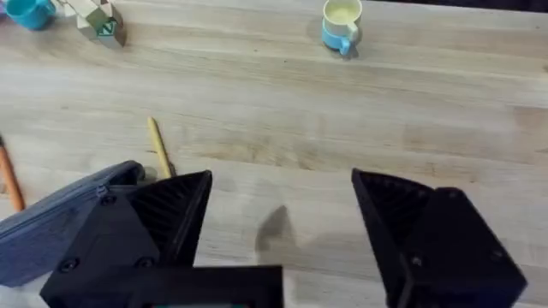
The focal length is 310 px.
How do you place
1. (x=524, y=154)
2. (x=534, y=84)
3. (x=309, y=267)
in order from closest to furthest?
(x=309, y=267), (x=524, y=154), (x=534, y=84)

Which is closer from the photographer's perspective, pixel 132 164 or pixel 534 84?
pixel 132 164

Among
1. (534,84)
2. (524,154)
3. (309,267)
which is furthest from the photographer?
(534,84)

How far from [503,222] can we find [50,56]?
74.5 cm

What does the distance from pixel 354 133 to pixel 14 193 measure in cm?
50.2

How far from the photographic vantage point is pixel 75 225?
14.82 inches

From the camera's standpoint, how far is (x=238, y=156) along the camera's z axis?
46.3 centimetres

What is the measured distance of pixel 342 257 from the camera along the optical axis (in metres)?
0.41

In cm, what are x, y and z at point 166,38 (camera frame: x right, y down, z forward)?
(-19.0, -19.0, 53.6)

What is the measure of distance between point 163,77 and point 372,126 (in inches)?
13.39

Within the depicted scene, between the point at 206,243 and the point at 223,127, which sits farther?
the point at 223,127

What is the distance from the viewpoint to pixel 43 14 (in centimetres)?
53.5

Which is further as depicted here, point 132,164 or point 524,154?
point 524,154

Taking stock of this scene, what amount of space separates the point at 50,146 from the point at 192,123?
22.2cm

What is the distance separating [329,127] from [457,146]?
0.612 ft

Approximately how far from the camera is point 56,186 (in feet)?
1.51

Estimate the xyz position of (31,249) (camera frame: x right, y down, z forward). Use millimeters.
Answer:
(-297, 120, 376)

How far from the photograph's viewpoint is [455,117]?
0.47 m

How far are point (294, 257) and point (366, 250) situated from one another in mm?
96

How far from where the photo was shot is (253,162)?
45.9 centimetres

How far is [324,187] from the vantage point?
1.453 ft

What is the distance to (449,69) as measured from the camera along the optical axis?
493 millimetres

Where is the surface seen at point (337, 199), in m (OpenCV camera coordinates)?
(0.083, 0.070, 0.437)
